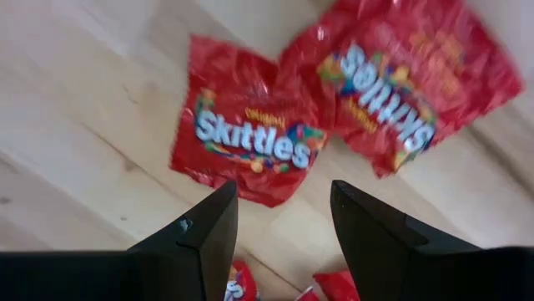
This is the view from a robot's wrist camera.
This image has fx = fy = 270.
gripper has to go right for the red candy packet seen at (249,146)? no
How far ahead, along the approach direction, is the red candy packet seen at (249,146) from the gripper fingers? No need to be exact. Something like 2 cm.
